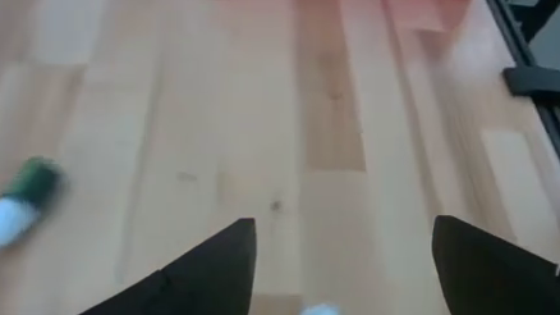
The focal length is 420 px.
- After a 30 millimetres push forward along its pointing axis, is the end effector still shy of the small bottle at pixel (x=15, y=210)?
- yes
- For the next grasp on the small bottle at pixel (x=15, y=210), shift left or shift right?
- Left!
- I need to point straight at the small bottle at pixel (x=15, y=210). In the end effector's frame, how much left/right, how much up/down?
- 154 millimetres left; 34 millimetres down
